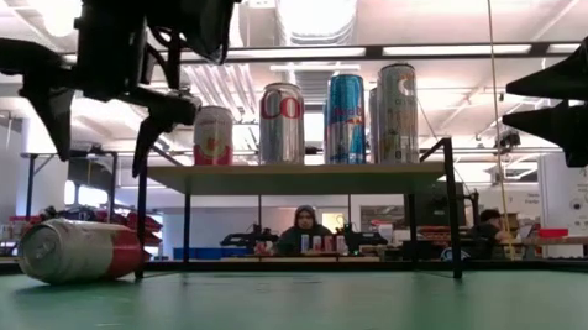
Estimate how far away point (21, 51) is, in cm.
36.7
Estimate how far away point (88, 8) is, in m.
0.344
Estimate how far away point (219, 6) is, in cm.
33.4
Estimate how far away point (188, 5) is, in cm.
32.3
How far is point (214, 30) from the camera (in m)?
0.341
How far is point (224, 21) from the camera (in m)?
0.352
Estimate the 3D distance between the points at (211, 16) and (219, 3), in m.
0.014
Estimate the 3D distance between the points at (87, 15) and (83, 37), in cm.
1.9
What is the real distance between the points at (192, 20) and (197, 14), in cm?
0.8
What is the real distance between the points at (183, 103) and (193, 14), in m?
0.083
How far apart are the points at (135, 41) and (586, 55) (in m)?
0.419
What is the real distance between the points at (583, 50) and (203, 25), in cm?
35.6
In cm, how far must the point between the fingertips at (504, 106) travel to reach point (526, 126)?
3.6
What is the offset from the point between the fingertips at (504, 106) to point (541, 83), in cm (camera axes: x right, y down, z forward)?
1.5, -1.3, -4.3
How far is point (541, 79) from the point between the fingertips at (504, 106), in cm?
4.7
